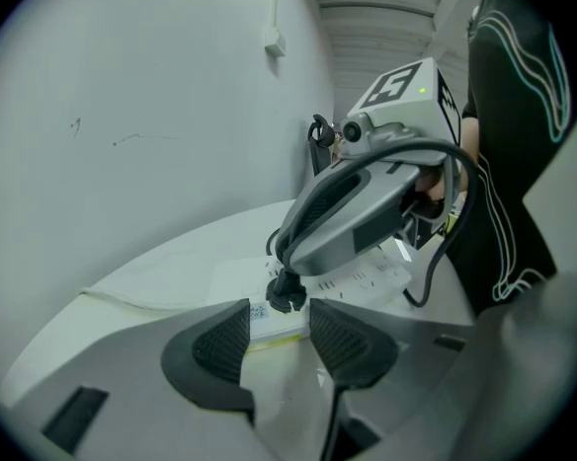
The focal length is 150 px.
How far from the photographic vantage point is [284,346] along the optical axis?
0.365 ft

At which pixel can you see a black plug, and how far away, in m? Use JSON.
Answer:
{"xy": [286, 295], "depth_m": 0.113}

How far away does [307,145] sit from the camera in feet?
3.206

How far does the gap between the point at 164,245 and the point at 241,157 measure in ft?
1.034

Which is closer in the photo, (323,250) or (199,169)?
(323,250)

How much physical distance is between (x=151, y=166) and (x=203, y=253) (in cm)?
17.8

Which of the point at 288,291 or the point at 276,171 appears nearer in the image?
the point at 288,291

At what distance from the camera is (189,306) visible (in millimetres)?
133

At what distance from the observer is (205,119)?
0.252 meters

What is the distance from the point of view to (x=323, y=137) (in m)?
0.739

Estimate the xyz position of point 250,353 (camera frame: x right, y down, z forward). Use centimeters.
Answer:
(-3.1, 10.4, 10.3)

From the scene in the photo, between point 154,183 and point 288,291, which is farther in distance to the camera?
point 154,183

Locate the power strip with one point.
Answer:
[366, 269]

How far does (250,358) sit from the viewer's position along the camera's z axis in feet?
0.325

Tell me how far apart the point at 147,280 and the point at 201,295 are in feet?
0.287

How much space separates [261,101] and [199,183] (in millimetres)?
364

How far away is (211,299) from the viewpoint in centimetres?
9.7

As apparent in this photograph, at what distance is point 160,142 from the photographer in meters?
0.186

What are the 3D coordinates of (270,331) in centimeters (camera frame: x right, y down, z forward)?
(-1.3, 7.5, 9.8)
